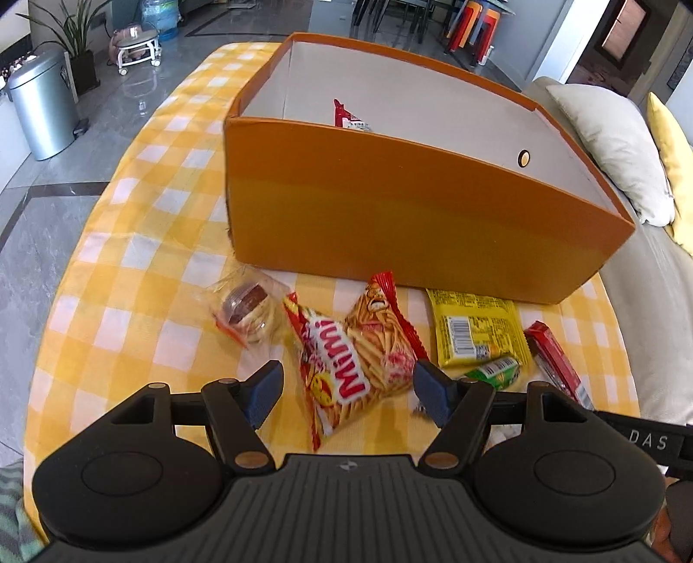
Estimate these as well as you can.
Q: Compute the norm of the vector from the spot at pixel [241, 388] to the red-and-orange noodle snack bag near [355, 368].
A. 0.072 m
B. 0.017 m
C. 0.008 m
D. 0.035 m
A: A
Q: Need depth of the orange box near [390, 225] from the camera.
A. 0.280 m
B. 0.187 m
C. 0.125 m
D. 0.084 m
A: B
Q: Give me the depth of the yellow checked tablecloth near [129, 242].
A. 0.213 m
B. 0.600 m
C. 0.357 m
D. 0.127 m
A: A
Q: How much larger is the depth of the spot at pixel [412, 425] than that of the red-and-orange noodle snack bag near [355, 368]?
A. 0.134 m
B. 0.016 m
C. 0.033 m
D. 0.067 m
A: C
